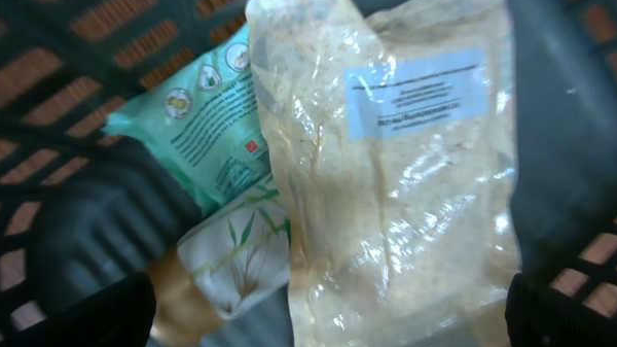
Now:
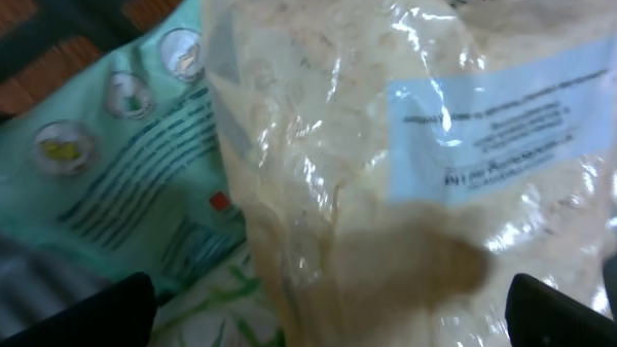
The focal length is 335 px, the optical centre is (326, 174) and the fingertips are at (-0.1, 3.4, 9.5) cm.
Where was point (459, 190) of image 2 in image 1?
[387, 129]
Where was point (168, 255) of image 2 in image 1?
[219, 178]
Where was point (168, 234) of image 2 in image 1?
[220, 164]
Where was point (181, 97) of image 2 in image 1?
[234, 80]
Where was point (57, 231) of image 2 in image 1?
[169, 148]
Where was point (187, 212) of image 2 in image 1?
[231, 152]
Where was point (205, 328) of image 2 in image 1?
[242, 216]
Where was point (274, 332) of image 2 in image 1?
[283, 220]
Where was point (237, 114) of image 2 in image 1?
[266, 86]
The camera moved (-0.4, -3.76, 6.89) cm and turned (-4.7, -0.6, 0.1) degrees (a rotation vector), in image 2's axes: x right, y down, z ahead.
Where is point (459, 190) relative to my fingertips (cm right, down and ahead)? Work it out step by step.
In image 1: (387, 129)
Lens distortion: small
Corrected for the turn = (387, 129) rotated by (4.7, 0.6, -0.1) degrees = (391, 100)
Shift in y = 100 − 190 = -90 px
Pixels from centre = 100 − 174 = -74 px
Depth = (focal length × move down − pixels from centre × move ahead) / shift = (335 × (-3.76) − (-74) × 6.89) / (-90) = (-1259.6 − (-509.86)) / (-90) = -749.74 / (-90) = 8.3 cm
Right of the camera = (x − centre x) × depth / focal length = (459 − 326) × 8.3 / 335 = 3.3 cm
Down from the camera = (y − centre y) × depth / focal length = (190 − 174) × 8.3 / 335 = 0.4 cm
Offset = (right, down, depth) − fingertips = (3.3, 0.4, 8.3) − (-0.1, 3.4, 9.5) = (3.4, -3.0, -1.2) cm
Is that point where the fingertips would close? no
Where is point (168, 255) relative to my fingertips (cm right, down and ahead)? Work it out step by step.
In image 1: (219, 178)
Lens distortion: small
Corrected for the turn = (219, 178) rotated by (4.7, 0.6, -0.1) degrees = (223, 151)
Shift in y = 151 − 255 = -104 px
Pixels from centre = 151 − 174 = -23 px
Depth = (focal length × move down − pixels from centre × move ahead) / shift = (335 × (-3.76) − (-23) × 6.89) / (-104) = (-1259.6 − (-158.47)) / (-104) = -1101.13 / (-104) = 10.6 cm
Right of the camera = (x − centre x) × depth / focal length = (168 − 326) × 10.6 / 335 = -5.0 cm
Down from the camera = (y − centre y) × depth / focal length = (255 − 174) × 10.6 / 335 = 2.6 cm
Offset = (right, down, depth) − fingertips = (-5.0, 2.6, 10.6) − (-0.1, 3.4, 9.5) = (-4.9, -0.8, 1.1) cm
Is that point where the fingertips would close? maybe
